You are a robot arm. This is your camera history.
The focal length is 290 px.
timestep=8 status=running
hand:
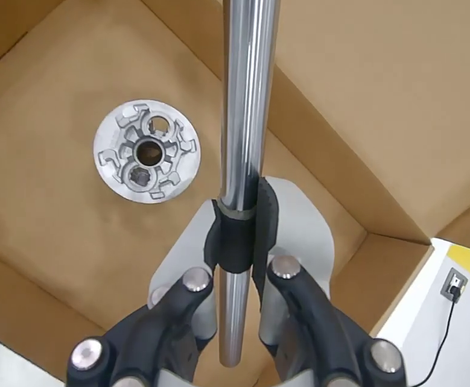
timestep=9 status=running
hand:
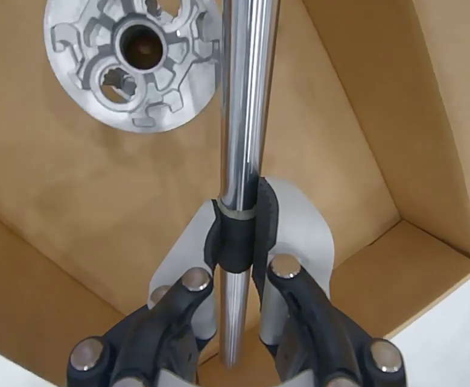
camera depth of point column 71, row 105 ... 6 inches
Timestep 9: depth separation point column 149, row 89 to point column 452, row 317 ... 41 inches
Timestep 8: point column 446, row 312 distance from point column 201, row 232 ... 49 inches
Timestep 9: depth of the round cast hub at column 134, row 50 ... 4 inches
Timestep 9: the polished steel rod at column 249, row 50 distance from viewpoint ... 3 inches
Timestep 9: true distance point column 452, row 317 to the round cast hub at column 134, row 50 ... 60 inches
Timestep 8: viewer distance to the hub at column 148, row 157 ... 6 inches
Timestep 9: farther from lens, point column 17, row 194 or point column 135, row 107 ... point column 17, row 194
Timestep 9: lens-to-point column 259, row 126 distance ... 4 inches
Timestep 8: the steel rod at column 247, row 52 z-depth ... 3 inches
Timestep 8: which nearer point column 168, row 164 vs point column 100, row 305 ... point column 168, row 164
